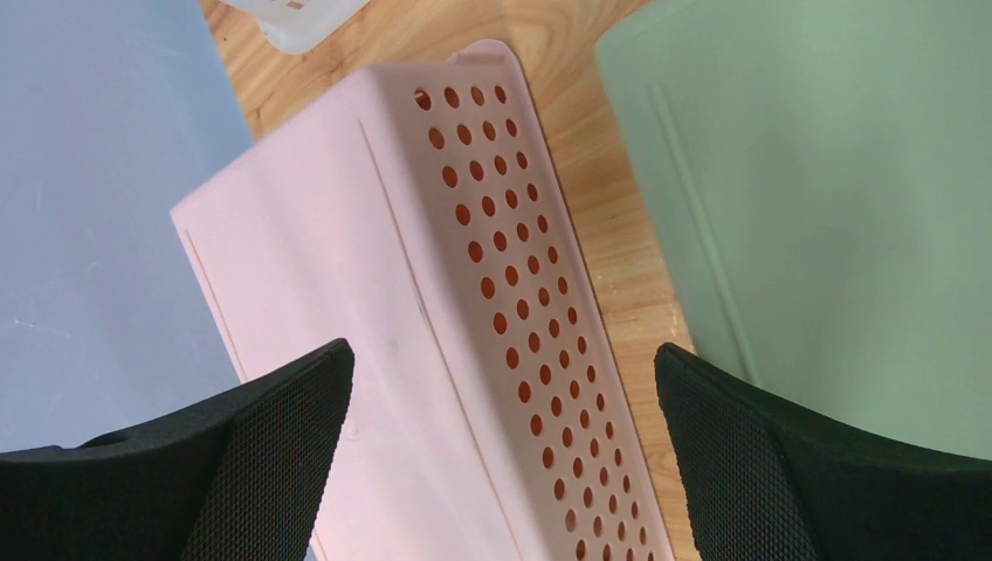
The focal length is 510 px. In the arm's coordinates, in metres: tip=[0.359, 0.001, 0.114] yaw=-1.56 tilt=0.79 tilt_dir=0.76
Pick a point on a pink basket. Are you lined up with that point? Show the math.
Pink basket: at (377, 233)
Where the gripper would land if lowered vertically: (632, 270)
Error right in the picture: about -0.067 m
Error up in the picture: about 0.023 m
Picture right, in the arm's axes = (cos(yaw), sin(yaw)) = (cos(-1.56), sin(-1.56)) = (0.011, -1.000)
Picture up, in the arm's axes = (-sin(yaw), cos(yaw)) = (1.000, 0.011)
Move = error right * picture right + error up * picture up = -0.067 * (0.011, -1.000) + 0.023 * (1.000, 0.011) = (0.022, 0.067) m
Goal = tip + move = (0.359, 0.001) + (0.022, 0.067) = (0.381, 0.068) m
Distance to move = sqrt(0.022^2 + 0.067^2) = 0.071 m
Lined up (within 0.02 m)? 0.071 >= 0.02, so no
